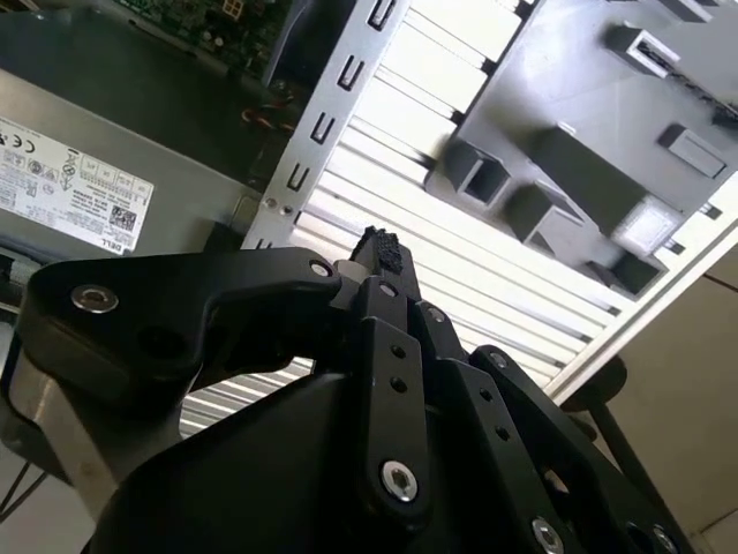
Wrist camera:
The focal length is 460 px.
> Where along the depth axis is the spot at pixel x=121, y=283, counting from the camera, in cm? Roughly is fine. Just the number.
8
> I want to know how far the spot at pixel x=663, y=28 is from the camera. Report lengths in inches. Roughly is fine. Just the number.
12
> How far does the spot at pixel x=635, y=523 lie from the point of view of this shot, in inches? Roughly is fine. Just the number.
3
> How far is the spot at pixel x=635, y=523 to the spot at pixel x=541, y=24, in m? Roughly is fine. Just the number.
0.32
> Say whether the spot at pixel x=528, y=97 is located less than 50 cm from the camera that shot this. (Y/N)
Y.
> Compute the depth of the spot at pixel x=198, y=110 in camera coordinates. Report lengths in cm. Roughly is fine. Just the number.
24
